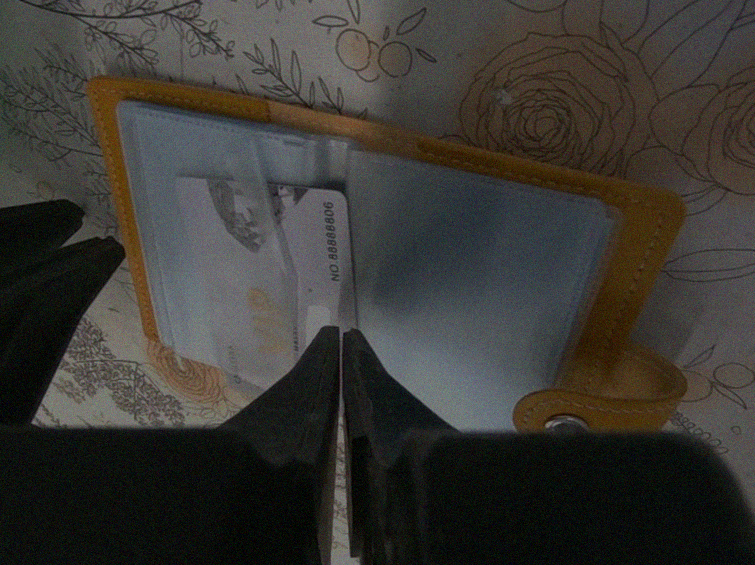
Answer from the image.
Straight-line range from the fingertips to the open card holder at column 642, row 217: 8 cm.
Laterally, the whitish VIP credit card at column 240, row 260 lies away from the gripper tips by 3 cm to the left.
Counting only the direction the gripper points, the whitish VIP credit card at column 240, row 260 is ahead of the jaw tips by 3 cm.
